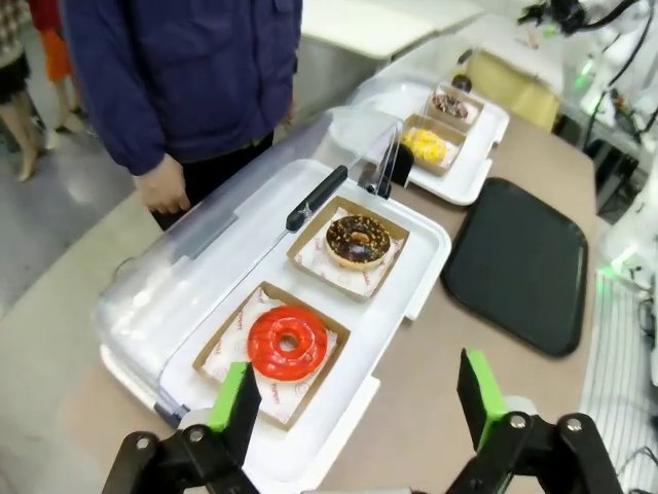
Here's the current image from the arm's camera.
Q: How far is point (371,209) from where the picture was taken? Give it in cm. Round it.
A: 60 centimetres
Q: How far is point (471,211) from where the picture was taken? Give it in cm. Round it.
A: 64 centimetres
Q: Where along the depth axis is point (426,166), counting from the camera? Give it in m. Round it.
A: 0.68 metres
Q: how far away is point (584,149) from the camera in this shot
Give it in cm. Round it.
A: 118 centimetres
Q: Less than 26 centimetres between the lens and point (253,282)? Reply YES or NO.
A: NO
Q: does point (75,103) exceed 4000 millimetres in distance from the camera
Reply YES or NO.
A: NO
